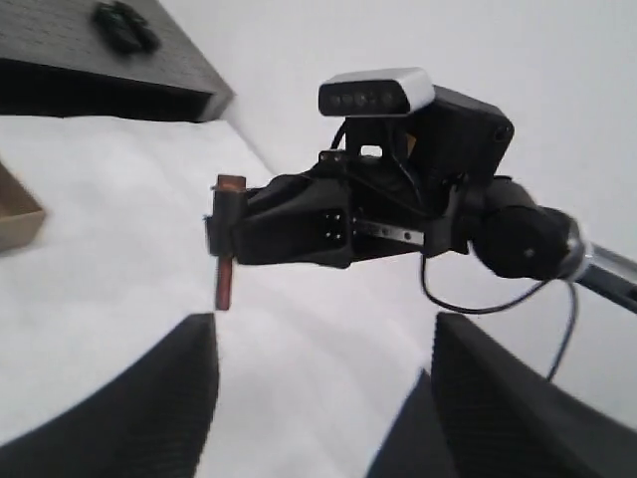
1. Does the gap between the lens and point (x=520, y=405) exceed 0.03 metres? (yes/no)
yes
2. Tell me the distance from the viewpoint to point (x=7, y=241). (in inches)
The depth is 17.7 inches.
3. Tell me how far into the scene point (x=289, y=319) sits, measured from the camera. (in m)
0.663 metres from the camera.
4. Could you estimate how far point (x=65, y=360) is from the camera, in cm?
Roughly 44.2 centimetres.
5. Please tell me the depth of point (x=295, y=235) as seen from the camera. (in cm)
It's roughly 26.4 centimetres from the lens.
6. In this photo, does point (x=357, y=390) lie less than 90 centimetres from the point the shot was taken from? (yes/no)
yes
